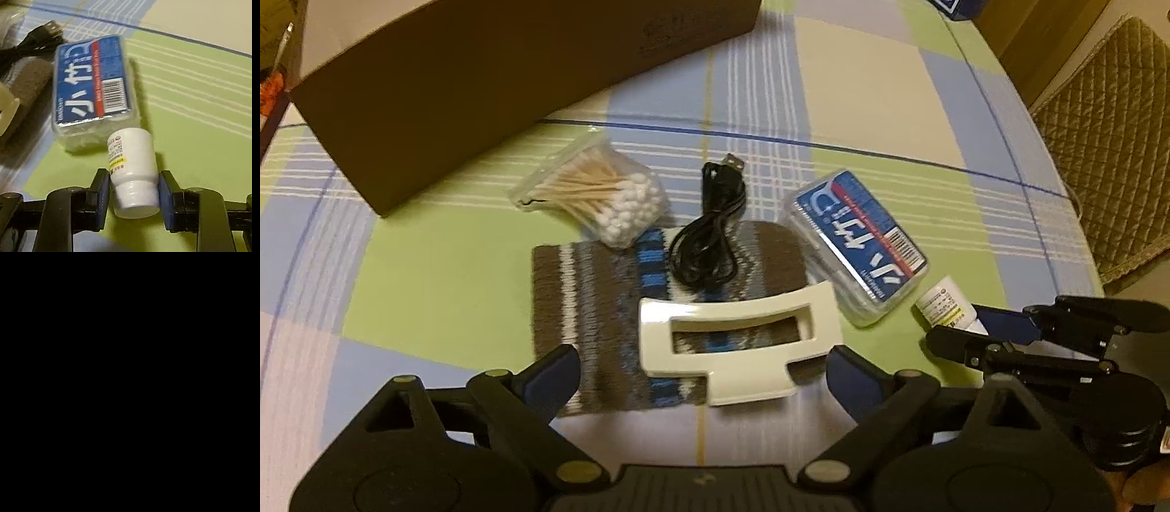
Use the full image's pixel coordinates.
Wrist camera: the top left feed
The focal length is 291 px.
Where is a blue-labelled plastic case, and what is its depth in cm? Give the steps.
Location: (92, 84)
Edges: (52, 101), (132, 85)
Apparent size = √((132 - 52)² + (101 - 85)²) = 82 px
Actual size ≈ 5.3 cm
Depth = focal length × actual size / apparent size = 291 × 5.3 / 82 = 18.8 cm
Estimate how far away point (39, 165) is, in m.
0.189
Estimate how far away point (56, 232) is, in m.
0.070
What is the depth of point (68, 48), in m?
0.214
